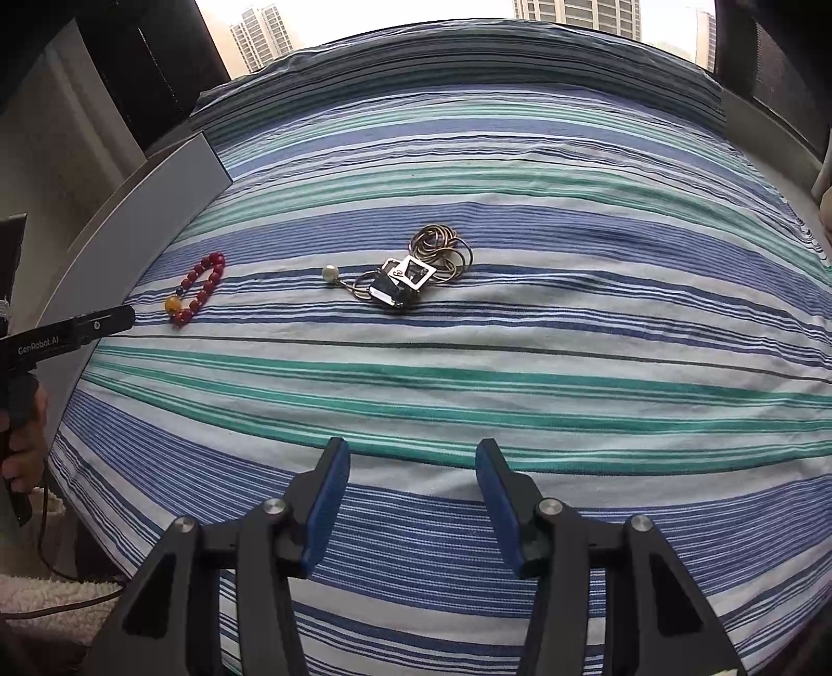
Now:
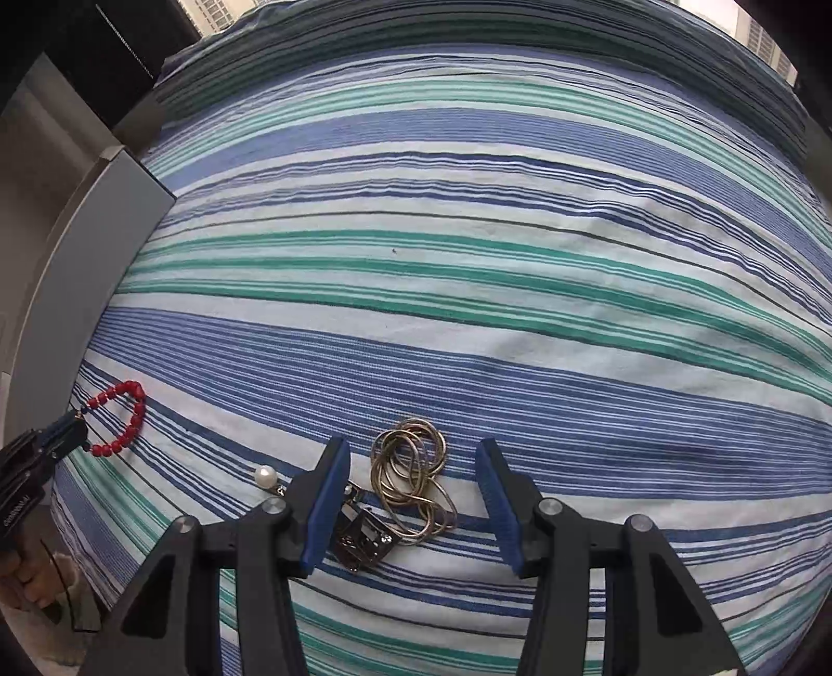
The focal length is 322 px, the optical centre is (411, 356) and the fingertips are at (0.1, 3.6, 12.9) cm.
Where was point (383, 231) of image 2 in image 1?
[403, 169]
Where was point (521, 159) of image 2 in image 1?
[484, 136]
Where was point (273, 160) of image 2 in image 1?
[318, 151]
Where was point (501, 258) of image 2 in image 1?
[476, 171]
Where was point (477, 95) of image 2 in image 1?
[455, 112]
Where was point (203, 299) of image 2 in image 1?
[273, 216]
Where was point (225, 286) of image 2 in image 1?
[294, 206]
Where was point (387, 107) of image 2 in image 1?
[396, 122]
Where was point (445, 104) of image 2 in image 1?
[435, 118]
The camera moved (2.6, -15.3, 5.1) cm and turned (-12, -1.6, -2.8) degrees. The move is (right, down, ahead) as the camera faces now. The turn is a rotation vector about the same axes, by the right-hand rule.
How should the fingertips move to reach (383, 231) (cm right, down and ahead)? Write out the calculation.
Match in image 1: (403, 169)
Lens distortion: too large to triangulate
Depth by eye: about 16.6 cm
Right of the camera: about -1.5 cm
Down from the camera: about -6.8 cm
From the fingertips = (right, down, depth) - fingertips = (-1.5, -6.8, 16.6) - (0.1, 3.6, 12.9) = (-1.6, -10.4, 3.7) cm
Is that point where the fingertips would close? no
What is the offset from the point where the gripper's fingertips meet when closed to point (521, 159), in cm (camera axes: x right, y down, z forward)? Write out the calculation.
Match in image 1: (484, 136)
Lens distortion: too large to triangulate
Depth by eye: about 16.6 cm
Right of the camera: about 6.9 cm
Down from the camera: about -12.4 cm
From the fingertips = (right, down, depth) - fingertips = (6.9, -12.4, 16.6) - (0.1, 3.6, 12.9) = (6.8, -16.0, 3.7) cm
Is that point where the fingertips would close? no
